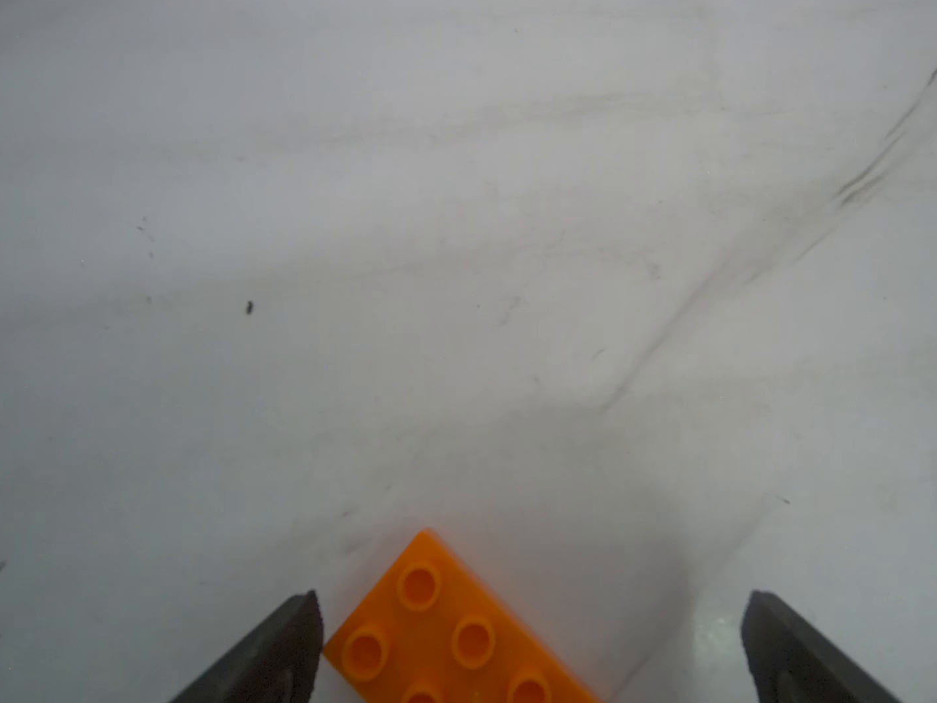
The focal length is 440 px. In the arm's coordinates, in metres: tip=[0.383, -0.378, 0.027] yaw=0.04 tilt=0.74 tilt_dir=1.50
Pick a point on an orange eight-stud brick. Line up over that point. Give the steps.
Orange eight-stud brick: pixel (445, 664)
Where the gripper would land: (528, 604)
Error right in the image ≈ -0.019 m
Error up in the image ≈ -0.007 m
Image right, in the arm's axes = (cos(yaw), sin(yaw)) = (cos(0.04), sin(0.04)) = (0.999, 0.040)
Image up, in the arm's axes = (-sin(yaw), cos(yaw)) = (-0.040, 0.999)
Move = error right × image right + error up × image up = -0.019 × (0.999, 0.040) + (-0.007) × (-0.040, 0.999) = (-0.019, -0.008) m
Target = tip + move = (0.383, -0.378) + (-0.019, -0.008) = (0.364, -0.386) m
Length of the move = √((-0.019)² + (-0.008)²) = 0.021 m
Lined up to begin with (within 0.02 m)? 0.021 ≥ 0.02, so no
